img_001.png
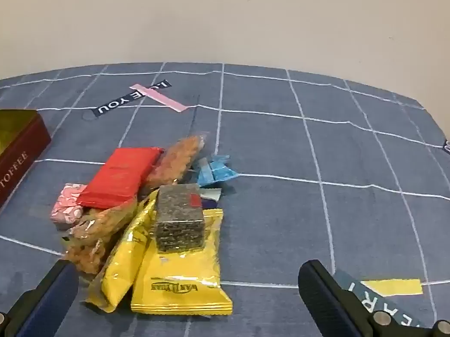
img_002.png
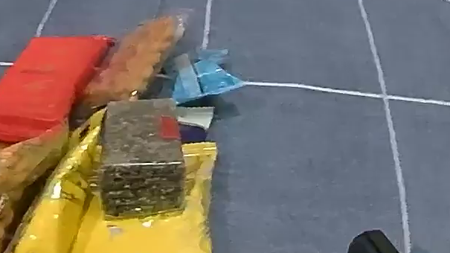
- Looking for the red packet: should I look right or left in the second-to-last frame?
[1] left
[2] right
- [1] left
